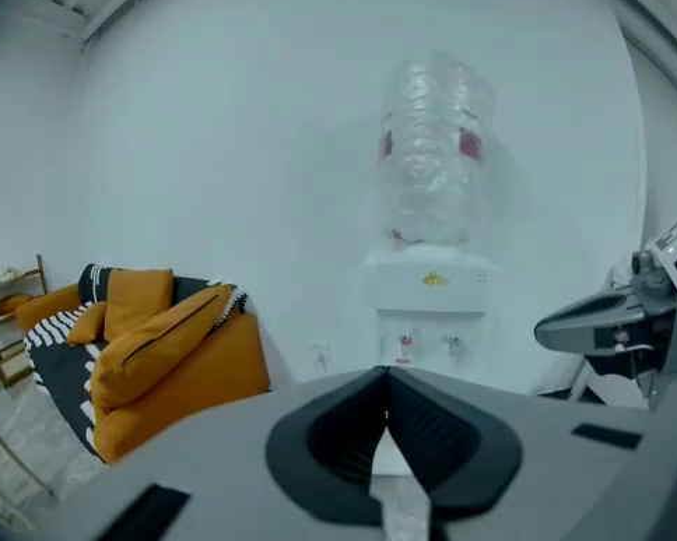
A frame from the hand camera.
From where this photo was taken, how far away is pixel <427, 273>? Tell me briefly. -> Somewhere near 38.7 centimeters.
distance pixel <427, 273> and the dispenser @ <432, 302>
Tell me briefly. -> roughly 6.5 centimeters
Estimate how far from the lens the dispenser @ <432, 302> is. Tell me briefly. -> Around 39.9 centimeters.
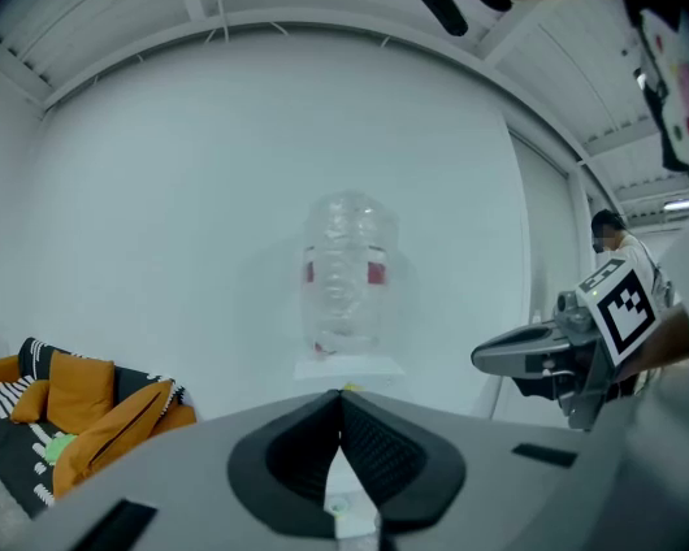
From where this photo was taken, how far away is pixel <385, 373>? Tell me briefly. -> Somewhere near 46.1 centimeters.
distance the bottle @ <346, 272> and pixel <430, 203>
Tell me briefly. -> roughly 63.3 centimeters
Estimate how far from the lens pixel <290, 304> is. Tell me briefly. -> Around 71.2 centimeters.
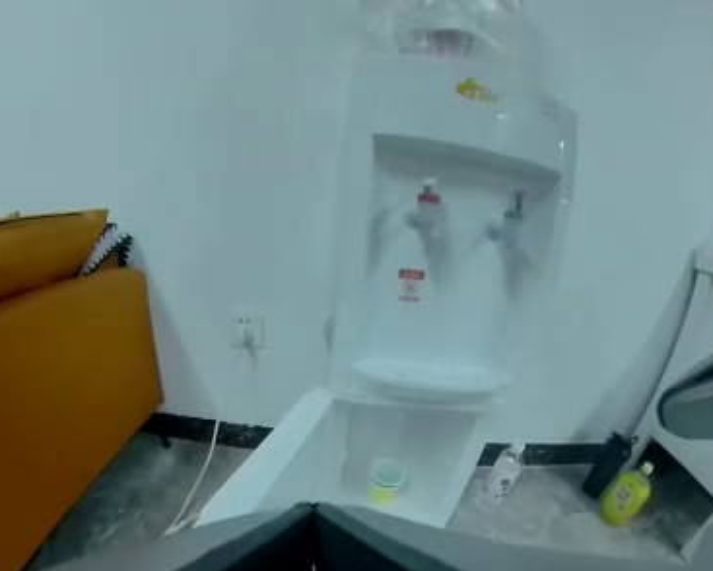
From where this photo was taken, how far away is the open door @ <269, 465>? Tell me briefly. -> Somewhere near 25.3 centimeters.
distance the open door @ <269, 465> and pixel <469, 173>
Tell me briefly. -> roughly 42.4 centimeters
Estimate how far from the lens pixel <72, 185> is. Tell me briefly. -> Around 56.3 centimeters.
